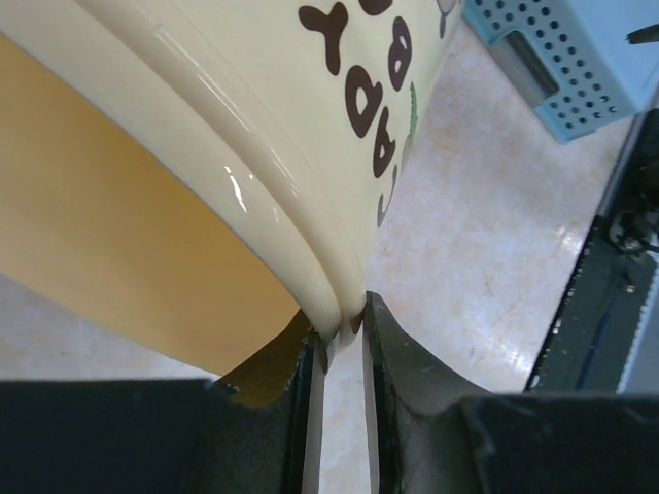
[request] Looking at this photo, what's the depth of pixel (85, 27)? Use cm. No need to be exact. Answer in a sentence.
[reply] The camera is separated from pixel (85, 27) by 6 cm.
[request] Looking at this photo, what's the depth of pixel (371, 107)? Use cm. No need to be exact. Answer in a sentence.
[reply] The camera is separated from pixel (371, 107) by 12 cm.
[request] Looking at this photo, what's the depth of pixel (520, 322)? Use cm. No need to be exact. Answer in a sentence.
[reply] The camera is separated from pixel (520, 322) by 44 cm.
